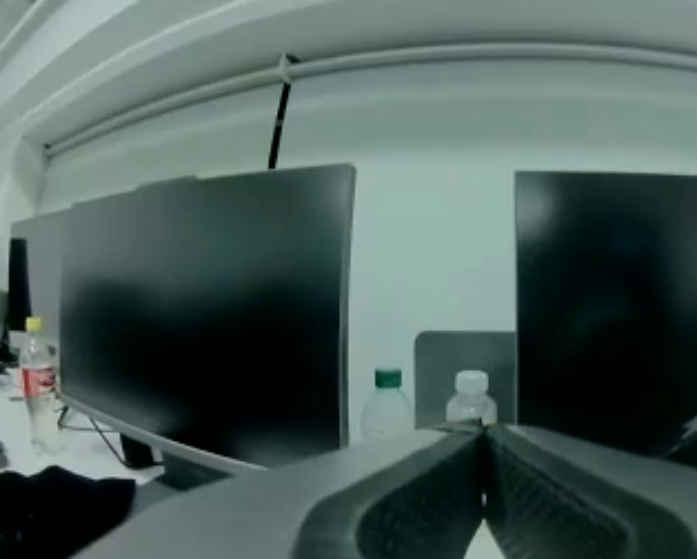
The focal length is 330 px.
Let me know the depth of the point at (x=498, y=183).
72.3 cm or so.
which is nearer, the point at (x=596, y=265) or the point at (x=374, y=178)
I'd say the point at (x=596, y=265).
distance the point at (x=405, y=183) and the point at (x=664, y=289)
~67.8 cm
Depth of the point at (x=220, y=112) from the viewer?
The camera is 112.8 cm from the point at (x=220, y=112).
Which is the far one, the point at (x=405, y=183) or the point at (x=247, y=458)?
It's the point at (x=405, y=183).
